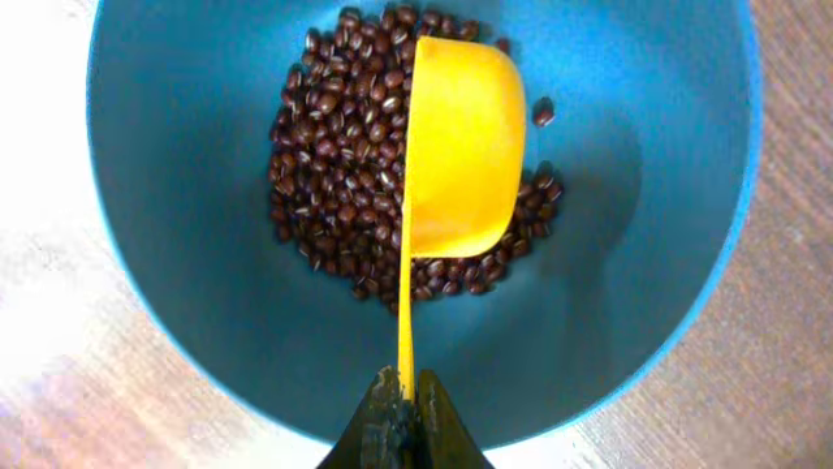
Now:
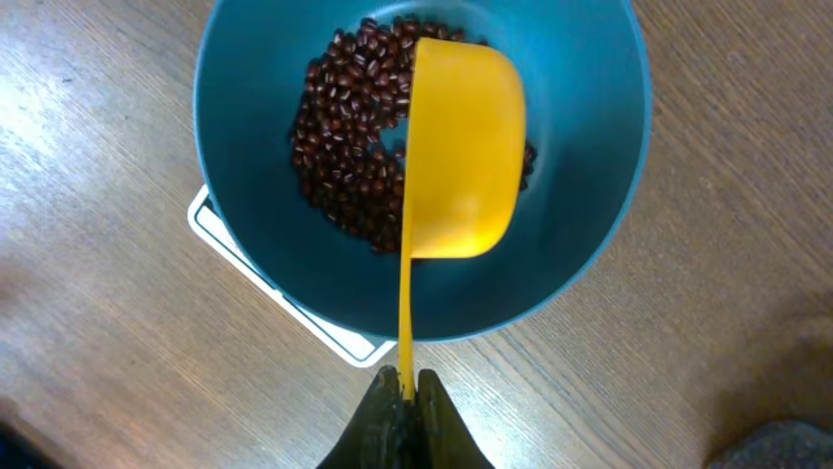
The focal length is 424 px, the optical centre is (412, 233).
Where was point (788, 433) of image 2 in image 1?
out of view
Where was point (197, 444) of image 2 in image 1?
out of view
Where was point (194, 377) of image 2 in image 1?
[151, 417]
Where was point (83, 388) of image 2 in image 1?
[31, 419]
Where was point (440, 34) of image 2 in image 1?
[445, 27]
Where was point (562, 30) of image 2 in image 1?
[619, 23]
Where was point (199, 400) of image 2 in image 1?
[157, 444]
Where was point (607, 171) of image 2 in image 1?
[675, 232]
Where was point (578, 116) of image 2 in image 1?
[633, 146]
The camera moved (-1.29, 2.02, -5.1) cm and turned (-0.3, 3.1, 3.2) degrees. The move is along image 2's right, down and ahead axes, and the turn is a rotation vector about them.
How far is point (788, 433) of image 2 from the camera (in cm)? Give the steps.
Match in image 1: out of view, so can't triangulate
Depth ≈ 26.4 cm
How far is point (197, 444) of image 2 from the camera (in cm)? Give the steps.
Match in image 1: out of view, so can't triangulate
Depth ≈ 32.5 cm
